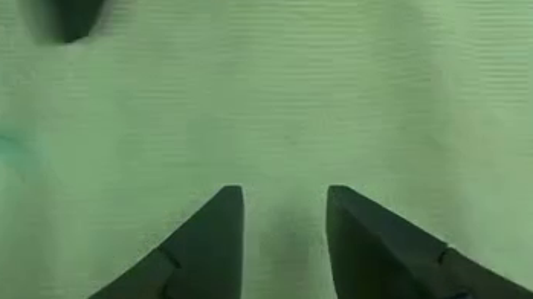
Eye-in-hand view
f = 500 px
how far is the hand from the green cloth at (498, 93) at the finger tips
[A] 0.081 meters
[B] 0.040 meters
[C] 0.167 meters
A
